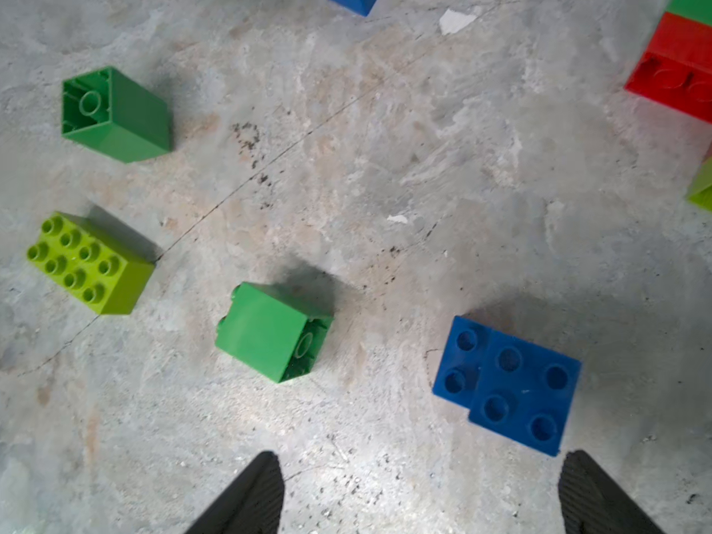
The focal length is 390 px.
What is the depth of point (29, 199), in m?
0.255
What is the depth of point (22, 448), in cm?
22.8
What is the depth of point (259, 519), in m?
0.087
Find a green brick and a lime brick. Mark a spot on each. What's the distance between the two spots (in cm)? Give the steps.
Green brick: pixel (113, 115), depth ≈ 20.8 cm
Lime brick: pixel (75, 253), depth ≈ 22.1 cm
Gap in the image plane ≈ 7.6 cm
Depth gap = 22.1 − 20.8 = 1.3 cm
Straight-line distance = √(gap in the image plane² + depth gap²) = √(7.6² + 1.3²) = 7.7 cm
